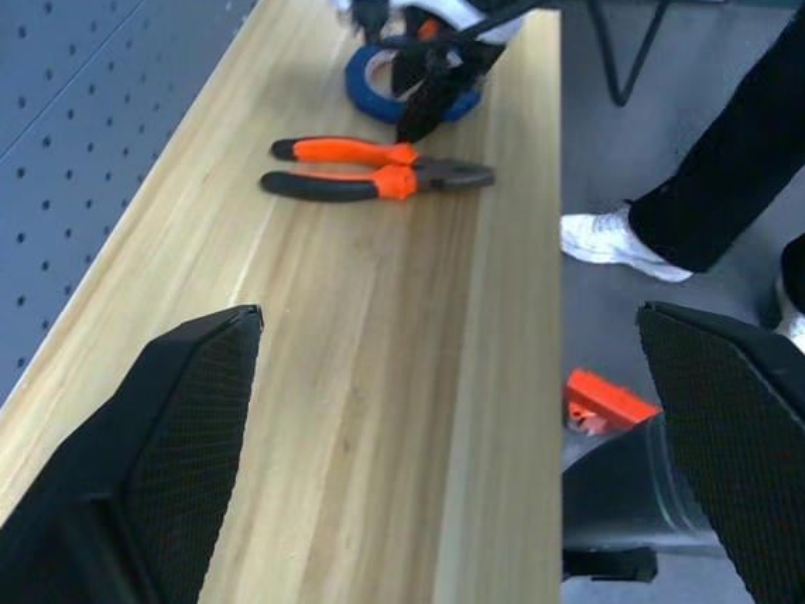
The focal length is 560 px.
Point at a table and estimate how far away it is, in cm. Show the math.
Location: (380, 350)
Endpoints: (72, 298), (559, 298)
Size in the image = 559 - 72 = 487 px
Physical size ≈ 28.4 cm
Distance from the camera = focal length * physical size / size in the image = 560 * 28.4 / 487 = 32.7 cm
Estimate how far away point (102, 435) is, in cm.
6.2
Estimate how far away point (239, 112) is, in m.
0.42
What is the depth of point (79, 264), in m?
0.33
